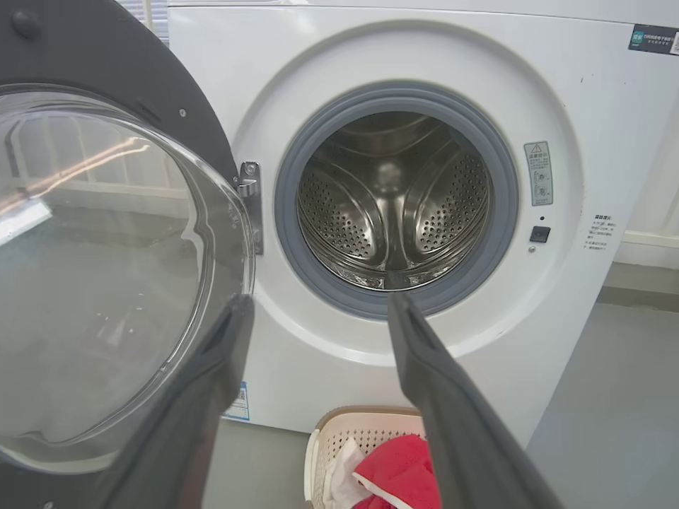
(1) What's farther from the viewpoint: pixel <233, 467> or pixel <634, 379>? Reply in plain English.
Solution: The farther one is pixel <634, 379>.
(2) Let me know whether pixel <126, 112> is farther from the camera than 100 mm.
Solution: Yes
(3) Please tell me the depth of pixel <245, 411> as seen from the camera. Reply in plain English.
Solution: Estimated at 639 mm.
(4) How far is pixel <271, 365> away from pixel <126, 112>? Reply in plain English.
Solution: About 447 mm apart.
(5) Pixel <526, 129> is how far from pixel <454, 167>? Reply in plain English.
Solution: About 310 mm.
(6) What's the camera's distance to pixel <526, 129>? Reply in plain English.
Solution: That's 406 mm.
(7) Pick the nearer of pixel <271, 365> and pixel <454, 167>. Reply in plain English.
Solution: Pixel <271, 365>, by the look of it.
